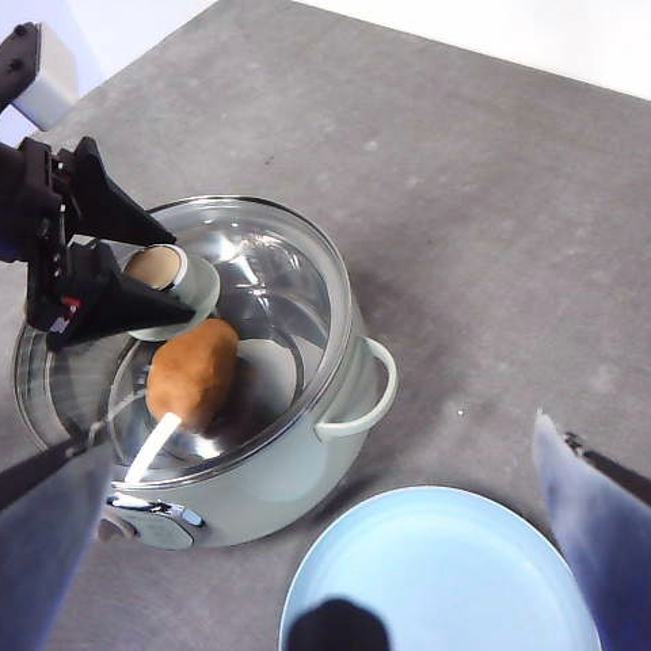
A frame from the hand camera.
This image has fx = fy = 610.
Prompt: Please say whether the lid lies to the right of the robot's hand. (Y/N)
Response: N.

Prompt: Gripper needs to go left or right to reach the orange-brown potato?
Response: Left.

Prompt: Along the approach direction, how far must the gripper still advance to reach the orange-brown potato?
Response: Approx. 11 in.

